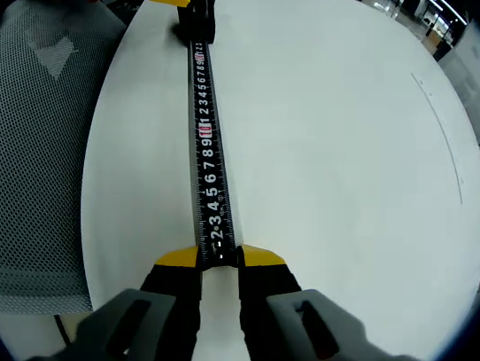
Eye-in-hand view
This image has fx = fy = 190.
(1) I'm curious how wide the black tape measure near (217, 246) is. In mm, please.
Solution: 23 mm
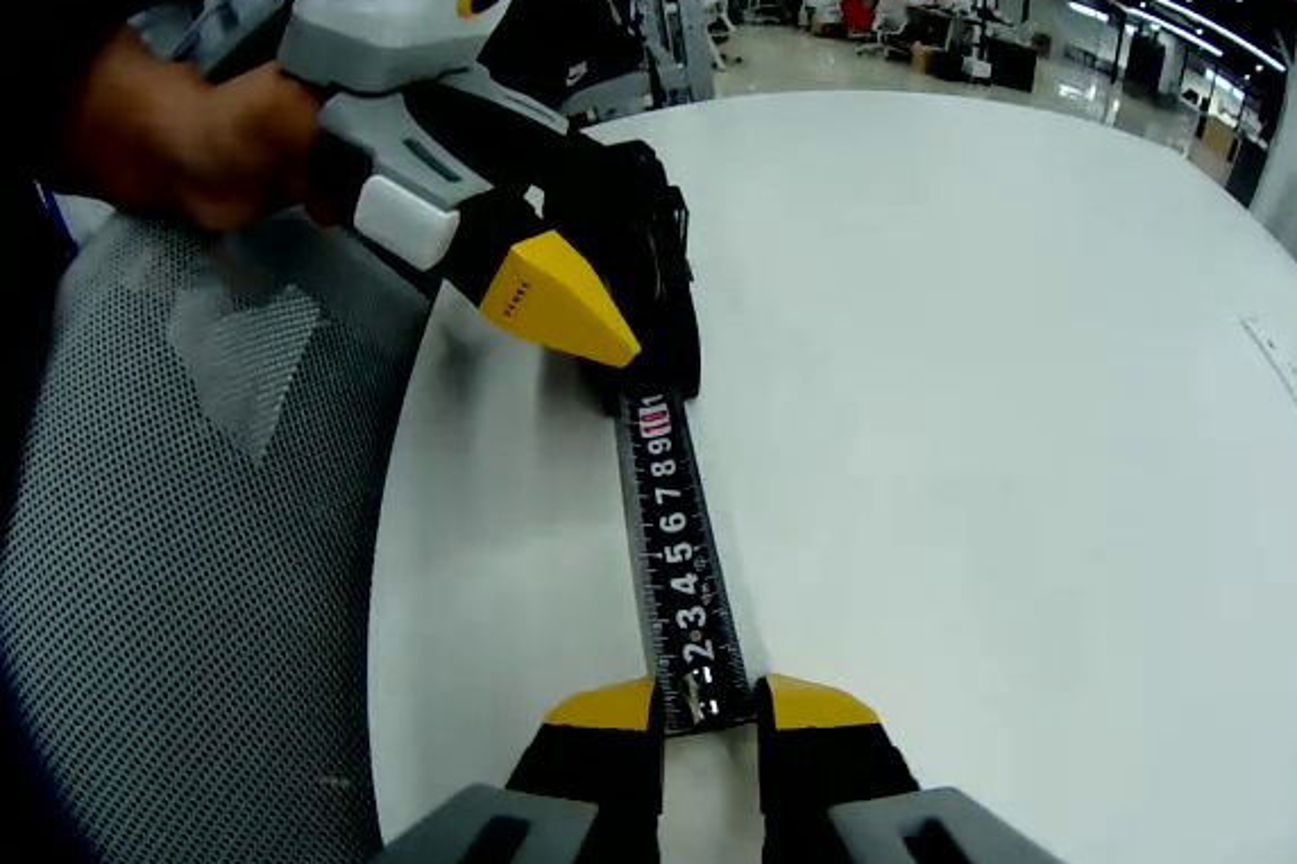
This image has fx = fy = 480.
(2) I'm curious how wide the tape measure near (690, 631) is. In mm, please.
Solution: 23 mm
